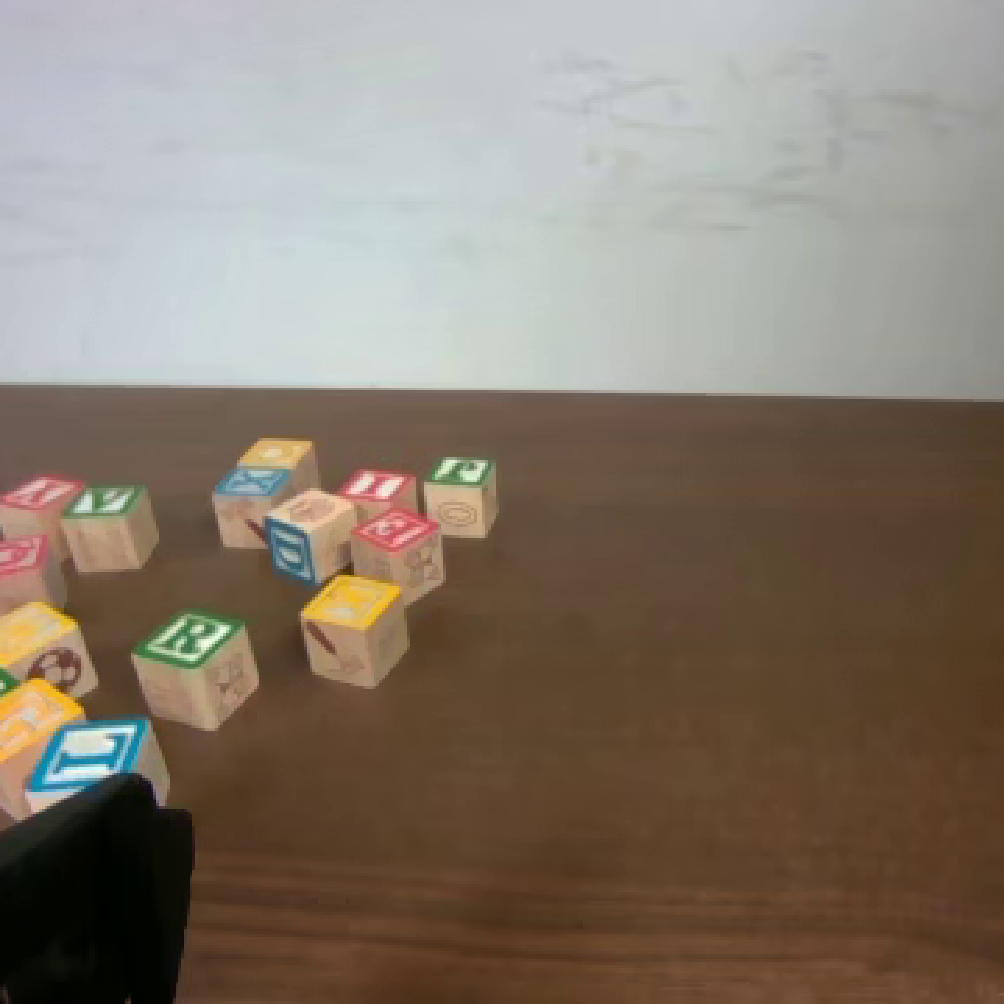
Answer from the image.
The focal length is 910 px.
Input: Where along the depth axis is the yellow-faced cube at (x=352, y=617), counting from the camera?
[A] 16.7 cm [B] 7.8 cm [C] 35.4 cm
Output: C
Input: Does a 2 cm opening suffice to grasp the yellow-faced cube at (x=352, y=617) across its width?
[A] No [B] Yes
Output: A
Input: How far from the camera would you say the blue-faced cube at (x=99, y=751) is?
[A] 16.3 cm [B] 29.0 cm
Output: B
